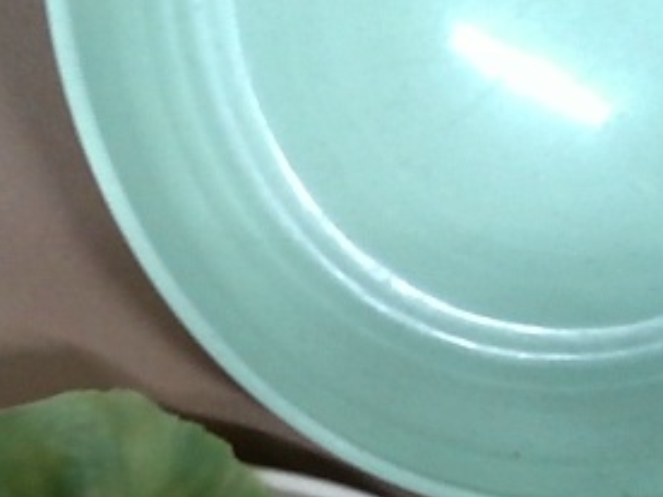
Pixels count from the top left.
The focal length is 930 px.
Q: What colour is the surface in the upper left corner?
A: Dull brown
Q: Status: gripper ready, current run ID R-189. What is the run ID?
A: The current run ID is R-189.
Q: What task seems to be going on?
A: The camera seems to be held close over a dish, perhaps to pick it up or place something on it, though the task isn't clear.
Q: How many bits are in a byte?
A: Eight bits
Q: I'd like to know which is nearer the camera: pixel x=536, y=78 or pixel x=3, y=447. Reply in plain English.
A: The nearer one is pixel x=3, y=447.
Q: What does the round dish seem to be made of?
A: It seems to be made of smooth, glossy plastic or glazed ceramic.
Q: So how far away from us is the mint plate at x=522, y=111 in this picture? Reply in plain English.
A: Somewhere near 17.5 cm.
